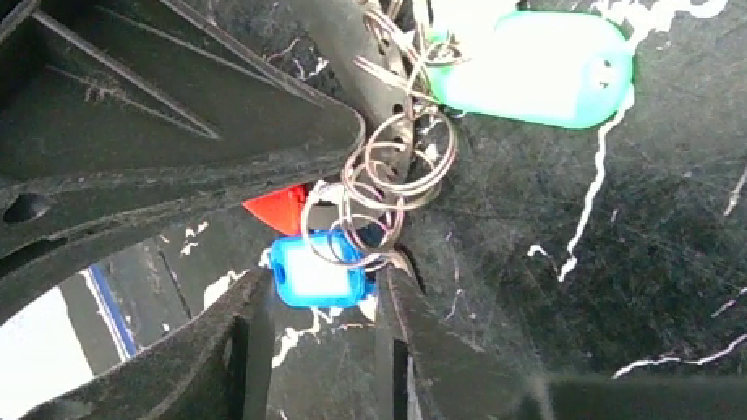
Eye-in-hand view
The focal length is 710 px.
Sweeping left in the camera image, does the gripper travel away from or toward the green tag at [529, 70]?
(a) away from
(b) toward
(a) away from
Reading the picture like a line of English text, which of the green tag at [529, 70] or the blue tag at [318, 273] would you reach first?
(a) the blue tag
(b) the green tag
(a) the blue tag
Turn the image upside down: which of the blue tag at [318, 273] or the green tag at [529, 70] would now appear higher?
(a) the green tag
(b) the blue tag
(b) the blue tag
